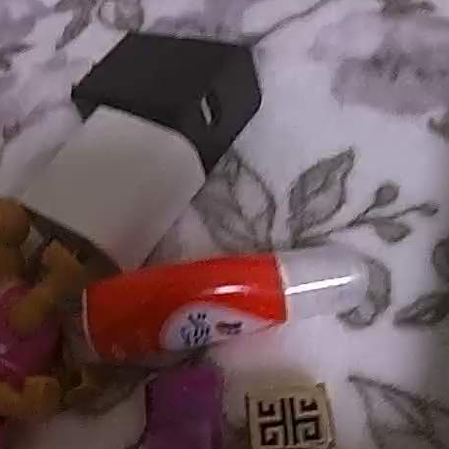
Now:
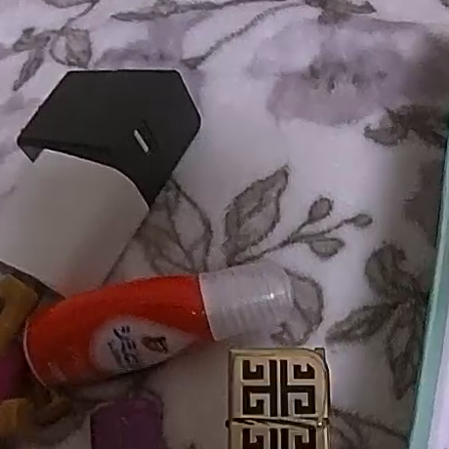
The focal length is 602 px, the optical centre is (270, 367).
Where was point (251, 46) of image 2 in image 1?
[313, 29]
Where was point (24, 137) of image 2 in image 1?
[79, 93]
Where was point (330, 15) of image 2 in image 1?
[393, 8]
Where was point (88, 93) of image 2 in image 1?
[148, 57]
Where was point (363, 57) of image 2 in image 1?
[426, 52]
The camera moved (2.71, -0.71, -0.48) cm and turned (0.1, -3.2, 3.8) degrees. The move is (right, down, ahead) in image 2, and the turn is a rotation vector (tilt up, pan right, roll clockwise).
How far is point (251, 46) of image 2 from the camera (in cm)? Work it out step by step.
Same point in image 1: (313, 29)
Lens distortion: too large to triangulate
Depth ≈ 21.3 cm
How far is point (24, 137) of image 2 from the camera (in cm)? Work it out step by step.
Same point in image 1: (79, 93)
Lens distortion: too large to triangulate
Depth ≈ 18.7 cm
